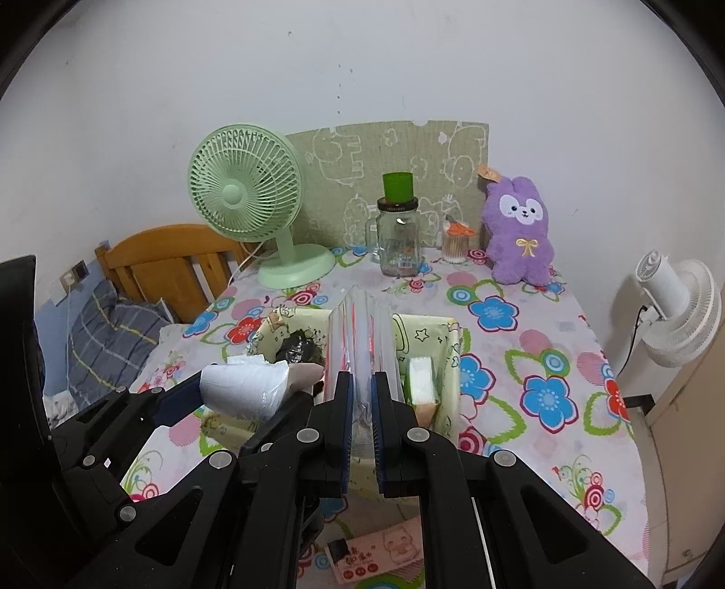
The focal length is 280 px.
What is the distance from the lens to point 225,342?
16.32 inches

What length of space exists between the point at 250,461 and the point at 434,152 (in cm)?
57.8

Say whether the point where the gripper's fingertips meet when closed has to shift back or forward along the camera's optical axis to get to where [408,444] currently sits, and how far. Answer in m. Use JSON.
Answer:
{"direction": "back", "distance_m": 0.055}

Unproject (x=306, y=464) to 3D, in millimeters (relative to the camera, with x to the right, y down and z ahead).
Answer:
(-15, 43, 69)

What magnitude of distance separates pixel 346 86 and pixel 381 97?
76 millimetres

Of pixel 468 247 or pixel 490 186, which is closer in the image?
pixel 490 186

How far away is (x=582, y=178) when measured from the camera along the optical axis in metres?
0.412

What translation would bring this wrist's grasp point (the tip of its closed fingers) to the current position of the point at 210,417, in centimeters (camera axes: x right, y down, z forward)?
(-12.0, 4.9, 5.9)

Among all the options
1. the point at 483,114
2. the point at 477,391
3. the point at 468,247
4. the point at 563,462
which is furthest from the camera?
the point at 468,247

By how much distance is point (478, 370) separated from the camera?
316 millimetres

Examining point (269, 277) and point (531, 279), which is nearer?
point (531, 279)

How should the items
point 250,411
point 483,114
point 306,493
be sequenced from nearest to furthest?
point 306,493 → point 250,411 → point 483,114

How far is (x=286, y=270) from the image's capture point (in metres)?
0.544

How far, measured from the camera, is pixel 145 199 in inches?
25.98

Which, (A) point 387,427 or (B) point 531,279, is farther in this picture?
(B) point 531,279

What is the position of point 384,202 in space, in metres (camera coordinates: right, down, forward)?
(0.040, -0.183, 0.448)

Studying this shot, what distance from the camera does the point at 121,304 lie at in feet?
2.788

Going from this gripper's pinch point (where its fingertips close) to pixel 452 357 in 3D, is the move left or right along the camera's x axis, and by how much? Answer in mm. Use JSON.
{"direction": "right", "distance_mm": 74}

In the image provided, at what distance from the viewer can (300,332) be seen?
29.3 cm

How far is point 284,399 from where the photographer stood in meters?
0.121

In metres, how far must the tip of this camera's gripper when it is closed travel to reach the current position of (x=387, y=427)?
0.048

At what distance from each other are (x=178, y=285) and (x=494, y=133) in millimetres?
1025

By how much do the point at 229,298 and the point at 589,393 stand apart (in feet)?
2.074

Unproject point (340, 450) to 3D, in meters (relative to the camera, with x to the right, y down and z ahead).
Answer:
(-0.006, 0.040, 0.073)

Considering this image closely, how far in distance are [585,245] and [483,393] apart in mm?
513

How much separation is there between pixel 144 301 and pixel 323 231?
91.6 cm

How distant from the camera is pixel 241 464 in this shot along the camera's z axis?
6.7cm
